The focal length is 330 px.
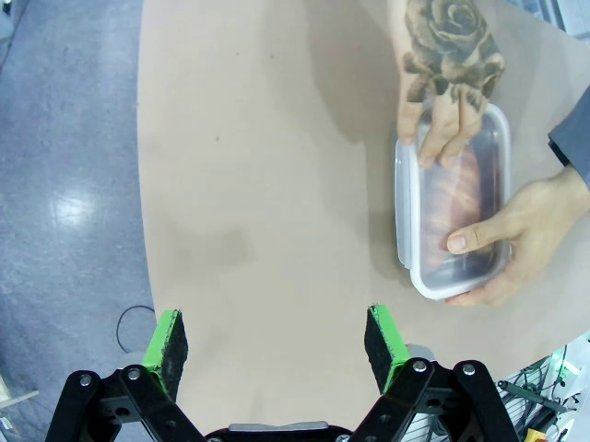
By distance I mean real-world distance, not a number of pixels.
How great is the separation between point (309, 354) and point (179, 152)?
25.7cm

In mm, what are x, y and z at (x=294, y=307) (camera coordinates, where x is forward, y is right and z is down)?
(346, 7, 83)

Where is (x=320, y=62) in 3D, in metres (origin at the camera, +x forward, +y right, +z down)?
(0.306, 0.033, -0.166)

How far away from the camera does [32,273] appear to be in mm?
1094

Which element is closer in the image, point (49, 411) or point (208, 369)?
point (208, 369)

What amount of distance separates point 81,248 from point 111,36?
0.83 m

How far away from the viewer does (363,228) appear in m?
0.34

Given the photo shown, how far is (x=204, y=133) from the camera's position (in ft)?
0.98

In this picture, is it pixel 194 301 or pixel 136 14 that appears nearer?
pixel 194 301

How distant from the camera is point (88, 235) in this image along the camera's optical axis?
1.12 m

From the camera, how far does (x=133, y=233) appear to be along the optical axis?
114.5 centimetres

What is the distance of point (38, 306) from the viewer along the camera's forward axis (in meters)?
1.12

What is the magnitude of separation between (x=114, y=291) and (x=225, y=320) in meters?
1.04

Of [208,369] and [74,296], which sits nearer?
[208,369]

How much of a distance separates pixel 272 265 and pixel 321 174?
0.10 meters

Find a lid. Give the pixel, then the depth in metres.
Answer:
[466, 184], 0.330 metres

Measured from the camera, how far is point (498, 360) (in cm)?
42.8

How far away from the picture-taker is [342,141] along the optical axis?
1.063 feet
